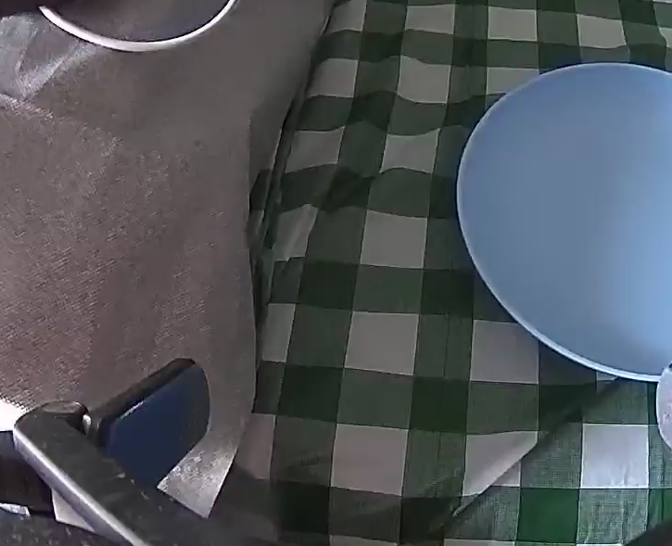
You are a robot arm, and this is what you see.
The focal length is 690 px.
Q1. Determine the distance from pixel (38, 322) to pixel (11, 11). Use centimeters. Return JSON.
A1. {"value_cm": 12.4}

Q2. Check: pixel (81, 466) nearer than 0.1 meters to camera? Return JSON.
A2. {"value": true}

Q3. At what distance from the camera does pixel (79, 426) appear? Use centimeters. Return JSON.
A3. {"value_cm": 10.3}

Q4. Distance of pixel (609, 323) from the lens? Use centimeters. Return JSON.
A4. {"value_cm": 31.1}

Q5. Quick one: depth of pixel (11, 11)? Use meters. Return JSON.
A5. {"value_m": 0.240}

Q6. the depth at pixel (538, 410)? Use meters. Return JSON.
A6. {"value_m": 0.302}

